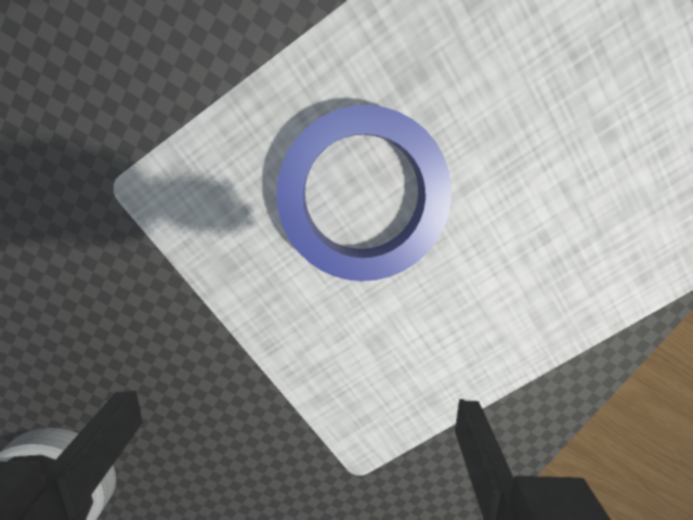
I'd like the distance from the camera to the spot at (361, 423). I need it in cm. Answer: 31.1 cm
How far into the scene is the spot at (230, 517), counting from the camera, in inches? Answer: 13.2 in
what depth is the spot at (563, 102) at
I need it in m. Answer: 0.247 m
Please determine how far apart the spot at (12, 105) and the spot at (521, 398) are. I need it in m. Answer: 0.410 m
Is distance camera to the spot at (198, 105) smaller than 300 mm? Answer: yep
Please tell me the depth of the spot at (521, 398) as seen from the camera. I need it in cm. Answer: 30.9 cm
